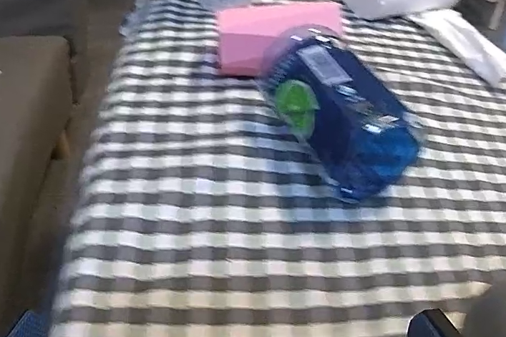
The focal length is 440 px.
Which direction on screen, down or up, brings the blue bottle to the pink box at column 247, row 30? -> up
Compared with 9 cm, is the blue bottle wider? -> no
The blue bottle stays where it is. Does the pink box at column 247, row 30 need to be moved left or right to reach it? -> right
